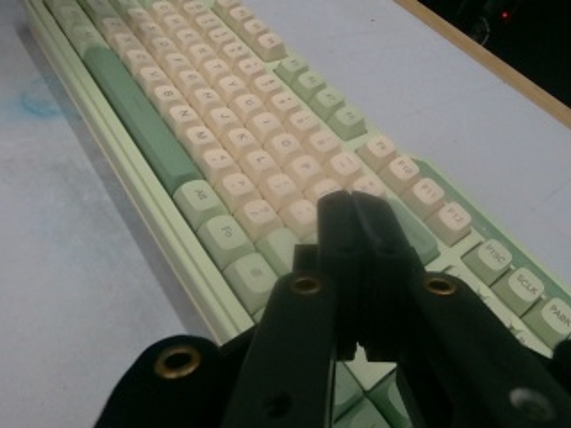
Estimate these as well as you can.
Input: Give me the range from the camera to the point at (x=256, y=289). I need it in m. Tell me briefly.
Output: The point at (x=256, y=289) is at a depth of 0.156 meters.
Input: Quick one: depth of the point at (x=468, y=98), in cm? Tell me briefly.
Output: The camera is separated from the point at (x=468, y=98) by 35.1 centimeters.
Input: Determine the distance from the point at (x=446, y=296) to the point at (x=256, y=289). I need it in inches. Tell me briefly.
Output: The point at (x=446, y=296) and the point at (x=256, y=289) are 3.9 inches apart.
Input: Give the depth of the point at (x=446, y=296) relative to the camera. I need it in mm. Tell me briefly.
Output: From the viewpoint of this photo, the point at (x=446, y=296) is 68 millimeters away.
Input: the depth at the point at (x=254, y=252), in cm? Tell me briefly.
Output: The camera is separated from the point at (x=254, y=252) by 17.0 centimeters.
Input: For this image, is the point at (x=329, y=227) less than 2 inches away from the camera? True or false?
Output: false
